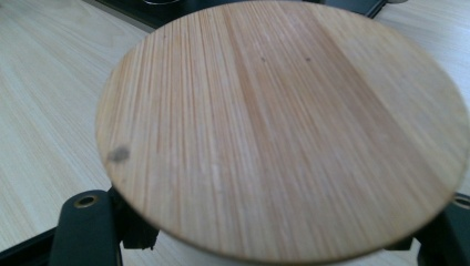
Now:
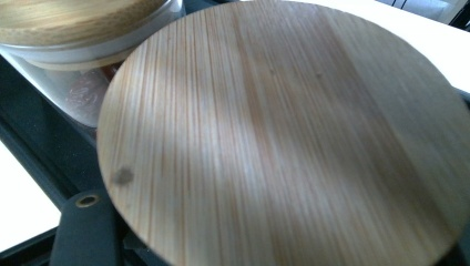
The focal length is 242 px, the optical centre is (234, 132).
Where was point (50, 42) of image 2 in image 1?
out of view
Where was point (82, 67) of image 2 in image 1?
out of view
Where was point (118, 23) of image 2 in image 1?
out of view
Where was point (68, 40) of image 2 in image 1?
out of view
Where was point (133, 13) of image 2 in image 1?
out of view
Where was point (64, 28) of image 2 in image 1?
out of view
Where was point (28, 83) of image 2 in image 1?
out of view
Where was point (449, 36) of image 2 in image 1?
out of view
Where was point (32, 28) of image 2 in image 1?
out of view
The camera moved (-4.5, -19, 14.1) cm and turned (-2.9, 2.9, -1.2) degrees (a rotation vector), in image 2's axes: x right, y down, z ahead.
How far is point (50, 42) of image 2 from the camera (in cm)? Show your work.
Same point in image 1: out of view, so can't triangulate
Depth: about 6.1 cm
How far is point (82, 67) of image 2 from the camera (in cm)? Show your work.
Same point in image 1: out of view, so can't triangulate
Depth: about 7.2 cm
